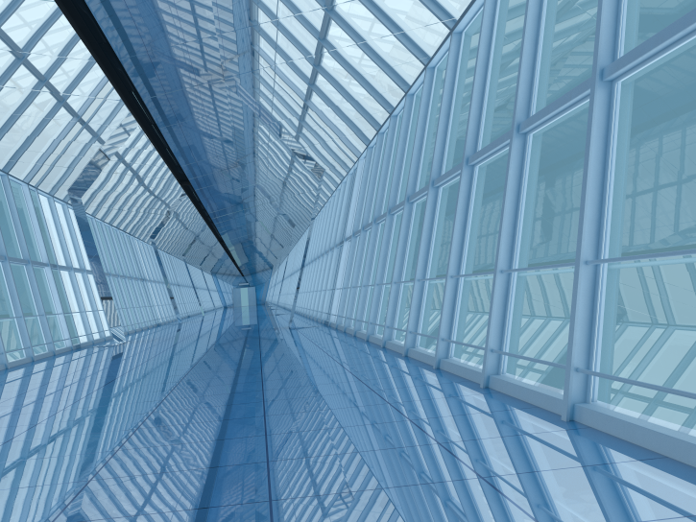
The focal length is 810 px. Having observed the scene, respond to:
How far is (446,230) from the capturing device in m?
23.1

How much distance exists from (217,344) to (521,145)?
12.6 m

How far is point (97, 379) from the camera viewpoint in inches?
485

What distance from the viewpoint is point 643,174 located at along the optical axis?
32858mm

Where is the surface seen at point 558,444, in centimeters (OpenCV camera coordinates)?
(114, 95, 502)

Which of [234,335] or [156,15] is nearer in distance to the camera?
[156,15]

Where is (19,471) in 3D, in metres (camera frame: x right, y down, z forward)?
(-2.06, 1.26, 5.59)

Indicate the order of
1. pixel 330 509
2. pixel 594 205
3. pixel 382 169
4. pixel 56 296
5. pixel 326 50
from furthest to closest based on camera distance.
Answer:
pixel 56 296 → pixel 382 169 → pixel 326 50 → pixel 594 205 → pixel 330 509

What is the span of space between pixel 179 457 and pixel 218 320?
38.0 meters

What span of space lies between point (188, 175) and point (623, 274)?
17.9 metres

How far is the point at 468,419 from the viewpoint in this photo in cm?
611

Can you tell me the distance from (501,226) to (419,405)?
5.97 feet

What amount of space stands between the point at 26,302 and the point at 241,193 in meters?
14.7

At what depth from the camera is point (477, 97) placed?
991 cm

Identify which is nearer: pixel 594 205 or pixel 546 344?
pixel 594 205

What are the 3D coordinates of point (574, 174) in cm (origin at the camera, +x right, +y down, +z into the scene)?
(798, -304, 2944)

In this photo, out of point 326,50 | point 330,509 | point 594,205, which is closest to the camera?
point 330,509

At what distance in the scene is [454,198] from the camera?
78.6 feet

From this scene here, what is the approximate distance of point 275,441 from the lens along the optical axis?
19.3ft

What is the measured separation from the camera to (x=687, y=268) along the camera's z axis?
1314 inches

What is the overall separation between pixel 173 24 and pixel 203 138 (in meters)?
6.42

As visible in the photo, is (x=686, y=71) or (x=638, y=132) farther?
(x=686, y=71)

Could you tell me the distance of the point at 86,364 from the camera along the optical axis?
1612cm
